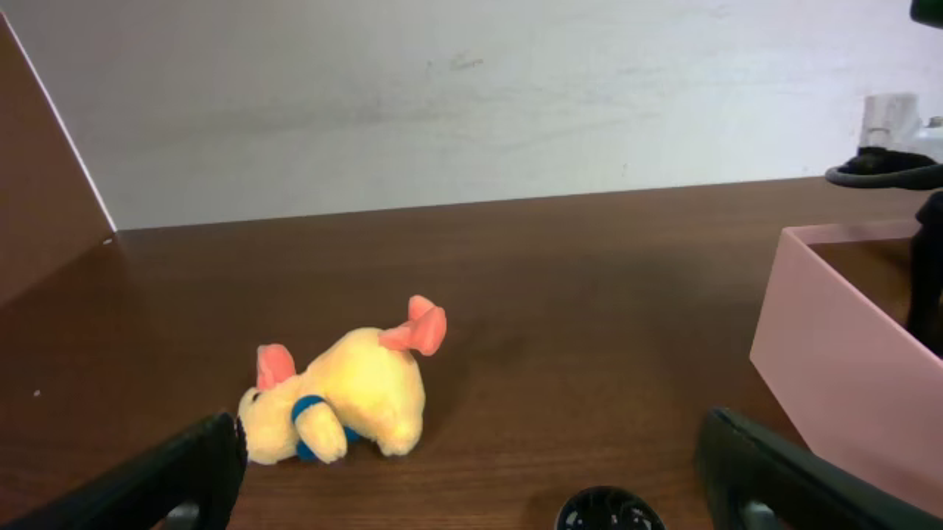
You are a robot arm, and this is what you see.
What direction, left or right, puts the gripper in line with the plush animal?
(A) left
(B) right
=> (A) left
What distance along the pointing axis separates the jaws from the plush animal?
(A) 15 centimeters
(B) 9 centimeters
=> (A) 15 centimeters
